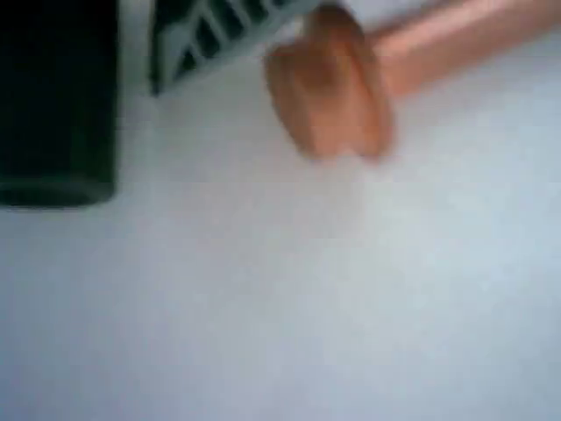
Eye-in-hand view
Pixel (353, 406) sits 14.2 cm from the camera.
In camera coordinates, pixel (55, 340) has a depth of 12.7 cm.
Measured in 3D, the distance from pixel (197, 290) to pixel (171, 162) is 4.3 cm.
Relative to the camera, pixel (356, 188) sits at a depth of 13.4 cm.
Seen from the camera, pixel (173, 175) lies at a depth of 12.6 cm.
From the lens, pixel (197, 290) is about 13.1 cm away.
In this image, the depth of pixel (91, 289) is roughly 12.7 cm.
